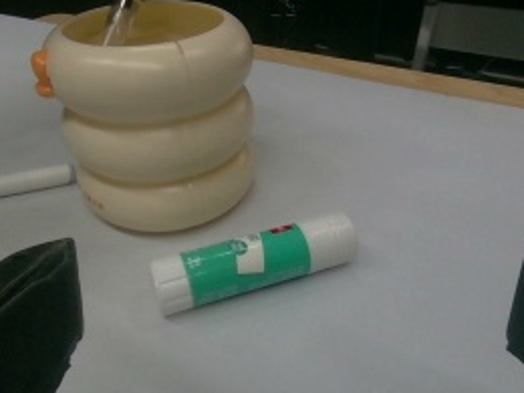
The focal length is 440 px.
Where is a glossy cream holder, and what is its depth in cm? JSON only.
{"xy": [154, 95], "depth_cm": 18.4}
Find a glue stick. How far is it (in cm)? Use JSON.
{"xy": [206, 275], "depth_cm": 18.8}
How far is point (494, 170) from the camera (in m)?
0.28
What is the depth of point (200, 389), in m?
0.17
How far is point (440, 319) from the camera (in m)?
0.19
